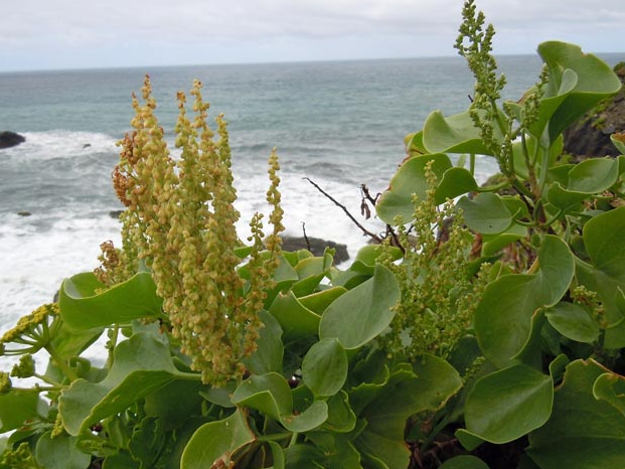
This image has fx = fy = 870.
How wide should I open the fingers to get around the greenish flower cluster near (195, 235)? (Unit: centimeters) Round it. 14cm
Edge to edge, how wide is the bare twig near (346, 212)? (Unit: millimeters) 4mm
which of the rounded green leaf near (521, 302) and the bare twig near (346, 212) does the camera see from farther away The bare twig
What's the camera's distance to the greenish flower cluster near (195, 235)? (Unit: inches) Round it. 26in
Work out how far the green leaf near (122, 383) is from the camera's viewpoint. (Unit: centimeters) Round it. 65cm
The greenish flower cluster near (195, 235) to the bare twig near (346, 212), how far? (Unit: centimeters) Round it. 27cm
